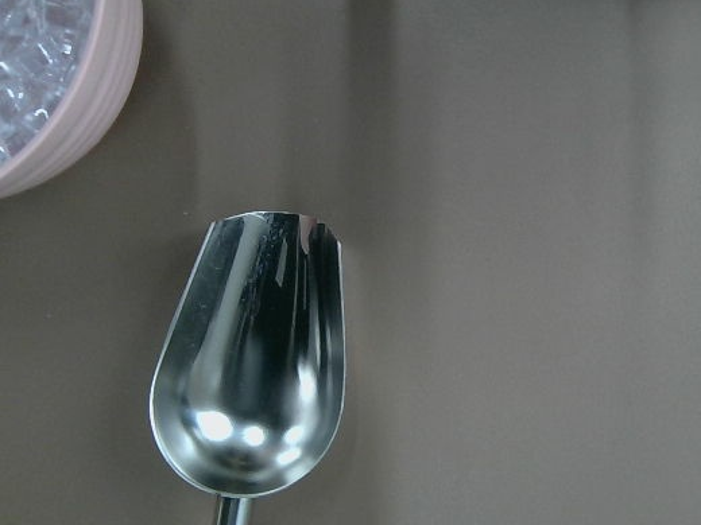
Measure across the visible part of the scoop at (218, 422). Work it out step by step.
Actual span ≈ 9.6 cm
Endpoints: (150, 422), (339, 422)
Apparent span = 339 - 150 = 189 px
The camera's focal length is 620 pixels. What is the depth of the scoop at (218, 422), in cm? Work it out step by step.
Distance from the camera = focal length × actual span / apparent span = 620 × 9.6 / 189 = 31.5 cm
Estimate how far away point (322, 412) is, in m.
0.322
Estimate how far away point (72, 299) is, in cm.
35.7
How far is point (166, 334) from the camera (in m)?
0.357
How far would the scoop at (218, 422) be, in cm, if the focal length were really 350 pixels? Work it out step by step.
Distance from the camera = focal length × actual span / apparent span = 350 × 9.6 / 189 = 17.8 cm
